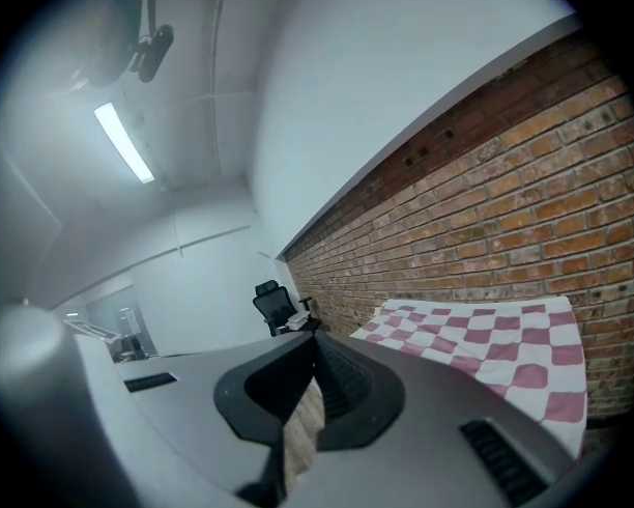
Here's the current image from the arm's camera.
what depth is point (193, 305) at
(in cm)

Approximately 198.3 centimetres

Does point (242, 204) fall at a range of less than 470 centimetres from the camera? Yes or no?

Yes

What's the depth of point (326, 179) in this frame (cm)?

Approximately 80.9 centimetres

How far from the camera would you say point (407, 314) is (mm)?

Approximately 630 millimetres

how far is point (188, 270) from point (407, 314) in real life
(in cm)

Approximately 280.8 centimetres

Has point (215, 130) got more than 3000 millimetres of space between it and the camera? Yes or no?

No

